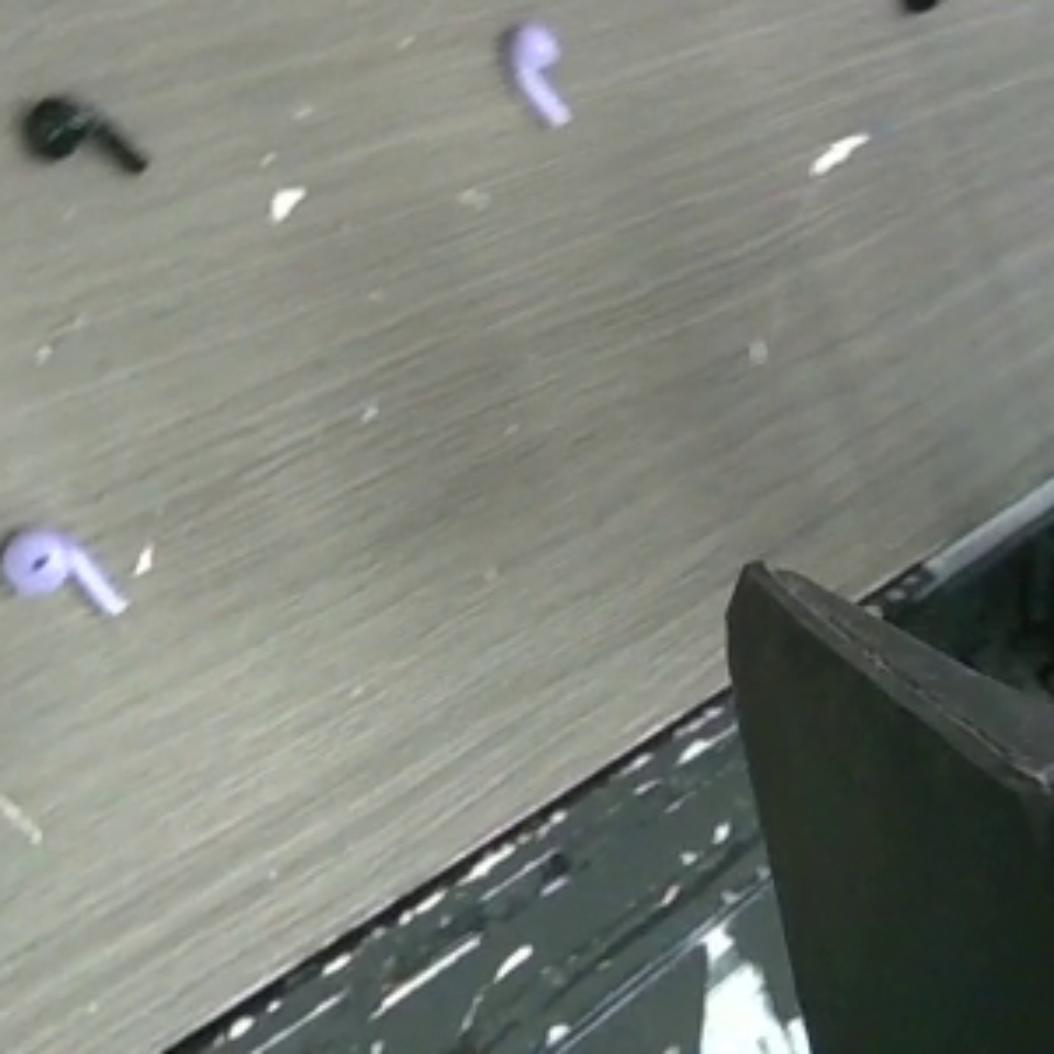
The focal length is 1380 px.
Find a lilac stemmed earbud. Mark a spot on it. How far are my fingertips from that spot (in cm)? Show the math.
Where the fingertips would meet: pixel (340, 585), depth ≈ 14.9 cm
Lilac stemmed earbud: pixel (47, 562), depth ≈ 33.2 cm
Ahead = object depth - fingertip depth = 33.2 - 14.9 = 18.3 cm
Right of the fingertips ≈ -7.4 cm
Down from the fingertips ≈ 1.5 cm
Straight-line distance = sqrt(ahead^2 + right^2 + down^2) = sqrt(18.3^2 + (-7.4)^2 + 1.5^2) = 19.8 cm
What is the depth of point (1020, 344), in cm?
55.1
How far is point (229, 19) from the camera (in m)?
0.38
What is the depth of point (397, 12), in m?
0.41
